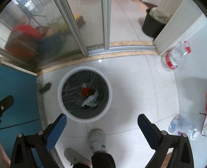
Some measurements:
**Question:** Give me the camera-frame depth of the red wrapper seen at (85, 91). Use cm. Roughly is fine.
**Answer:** Looks like 50 centimeters.

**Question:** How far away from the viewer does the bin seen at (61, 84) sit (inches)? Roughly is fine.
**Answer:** 14 inches, roughly.

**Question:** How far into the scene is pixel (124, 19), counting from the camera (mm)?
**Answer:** Around 746 millimeters.

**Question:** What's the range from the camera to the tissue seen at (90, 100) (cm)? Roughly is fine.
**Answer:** The camera is 45 centimeters from the tissue seen at (90, 100).

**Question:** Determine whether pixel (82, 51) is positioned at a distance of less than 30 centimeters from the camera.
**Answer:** No

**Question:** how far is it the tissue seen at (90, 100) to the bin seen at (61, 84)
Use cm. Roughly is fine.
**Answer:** approx 18 centimeters

